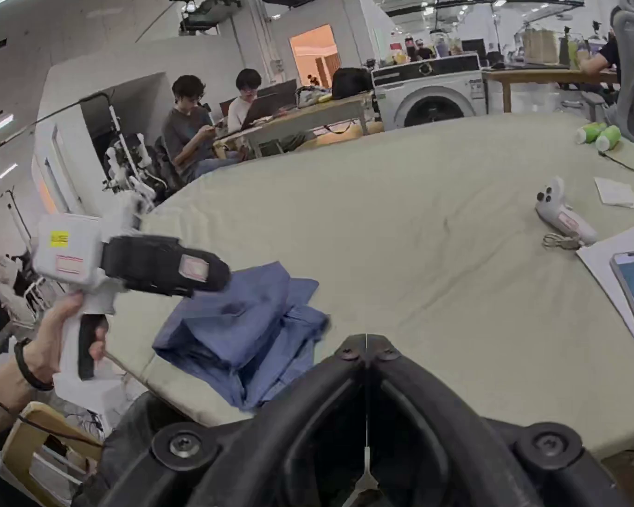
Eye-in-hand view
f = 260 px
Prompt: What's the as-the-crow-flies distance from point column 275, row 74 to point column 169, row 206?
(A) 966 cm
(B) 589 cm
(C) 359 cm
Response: B

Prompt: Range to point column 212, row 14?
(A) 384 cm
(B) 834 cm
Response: A

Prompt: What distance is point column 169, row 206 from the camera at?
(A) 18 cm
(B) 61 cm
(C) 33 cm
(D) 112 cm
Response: D

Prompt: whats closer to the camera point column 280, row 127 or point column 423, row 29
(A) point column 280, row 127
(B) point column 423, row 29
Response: A

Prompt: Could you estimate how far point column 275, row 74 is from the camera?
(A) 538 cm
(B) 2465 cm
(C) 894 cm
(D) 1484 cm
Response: A

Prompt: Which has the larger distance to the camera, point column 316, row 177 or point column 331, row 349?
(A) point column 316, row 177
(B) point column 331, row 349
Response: A

